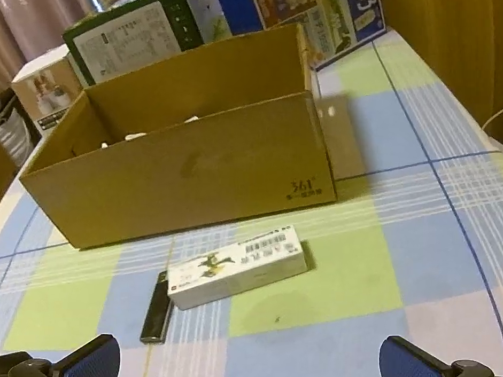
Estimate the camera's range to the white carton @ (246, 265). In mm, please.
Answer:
~354mm.
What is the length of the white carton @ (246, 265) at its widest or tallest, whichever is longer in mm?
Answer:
~127mm.
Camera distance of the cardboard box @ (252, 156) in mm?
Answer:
~372mm.
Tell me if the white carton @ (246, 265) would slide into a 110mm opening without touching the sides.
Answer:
Yes.
